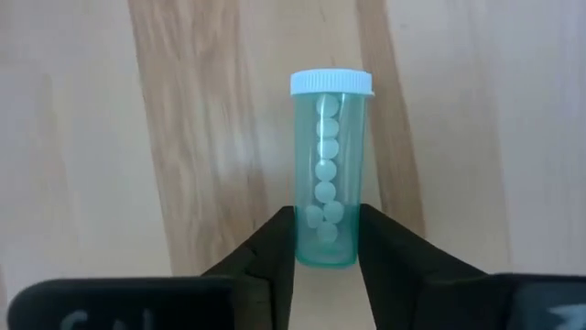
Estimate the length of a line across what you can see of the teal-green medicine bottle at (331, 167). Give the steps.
True span ≈ 6.3 cm
Edge pixels: (331, 69), (331, 267)
Span in the image = 267 − 69 = 198 px
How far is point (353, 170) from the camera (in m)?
0.094
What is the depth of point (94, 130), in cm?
12.8
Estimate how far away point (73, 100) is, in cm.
12.9
